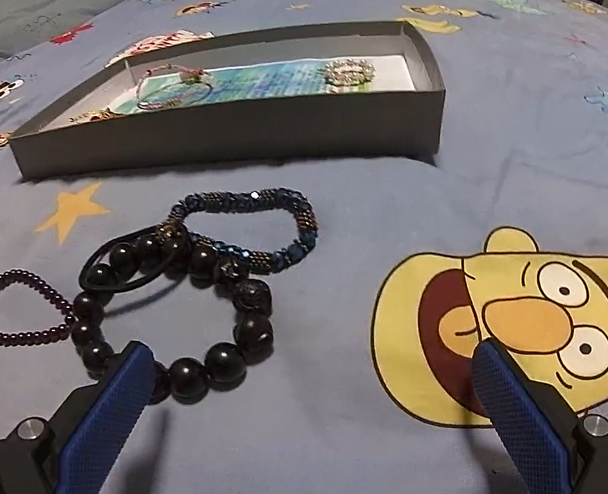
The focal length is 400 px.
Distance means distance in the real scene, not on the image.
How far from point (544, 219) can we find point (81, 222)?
240 millimetres

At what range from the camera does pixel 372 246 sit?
0.516ft

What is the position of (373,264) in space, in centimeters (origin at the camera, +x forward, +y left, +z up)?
(15.1, -2.7, -0.7)

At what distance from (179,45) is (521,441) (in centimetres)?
41.1

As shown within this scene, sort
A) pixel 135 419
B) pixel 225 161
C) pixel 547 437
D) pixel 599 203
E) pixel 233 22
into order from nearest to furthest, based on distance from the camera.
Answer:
pixel 547 437 → pixel 135 419 → pixel 599 203 → pixel 225 161 → pixel 233 22

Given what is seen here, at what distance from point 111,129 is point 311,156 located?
119 mm

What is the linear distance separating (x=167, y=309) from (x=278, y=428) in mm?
70

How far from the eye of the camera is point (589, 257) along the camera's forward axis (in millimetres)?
137

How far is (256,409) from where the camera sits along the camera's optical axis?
0.409 ft

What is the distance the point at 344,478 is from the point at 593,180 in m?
0.194

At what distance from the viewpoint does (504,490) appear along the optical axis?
9.3 cm

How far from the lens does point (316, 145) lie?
0.658ft

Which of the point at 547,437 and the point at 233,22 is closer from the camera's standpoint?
the point at 547,437

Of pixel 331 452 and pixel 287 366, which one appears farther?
pixel 287 366

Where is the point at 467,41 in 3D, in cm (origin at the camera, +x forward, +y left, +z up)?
(37.4, -18.5, 23.1)

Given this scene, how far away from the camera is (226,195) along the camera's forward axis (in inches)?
7.27

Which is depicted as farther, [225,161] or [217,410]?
[225,161]

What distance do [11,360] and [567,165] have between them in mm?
313

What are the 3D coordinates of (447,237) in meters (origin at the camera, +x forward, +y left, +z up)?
(0.155, -0.059, 0.004)

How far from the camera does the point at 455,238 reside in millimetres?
153

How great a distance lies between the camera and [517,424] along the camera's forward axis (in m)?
0.077

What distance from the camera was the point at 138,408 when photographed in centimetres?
9.6

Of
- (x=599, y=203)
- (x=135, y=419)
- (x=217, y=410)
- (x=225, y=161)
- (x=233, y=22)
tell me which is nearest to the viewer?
(x=135, y=419)
